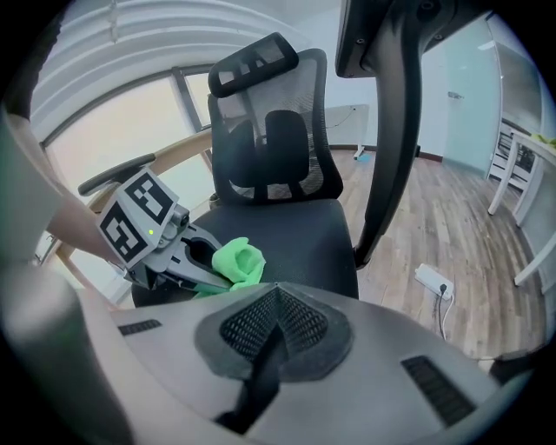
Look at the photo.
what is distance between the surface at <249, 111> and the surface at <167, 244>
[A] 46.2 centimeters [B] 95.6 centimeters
A
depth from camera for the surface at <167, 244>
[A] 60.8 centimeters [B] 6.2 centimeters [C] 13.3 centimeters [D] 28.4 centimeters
C
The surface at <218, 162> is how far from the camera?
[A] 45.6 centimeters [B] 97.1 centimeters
A
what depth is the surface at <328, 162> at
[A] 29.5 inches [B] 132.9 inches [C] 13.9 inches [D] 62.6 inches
C
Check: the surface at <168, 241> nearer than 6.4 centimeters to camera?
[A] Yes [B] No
B
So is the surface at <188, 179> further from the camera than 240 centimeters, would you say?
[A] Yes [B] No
B
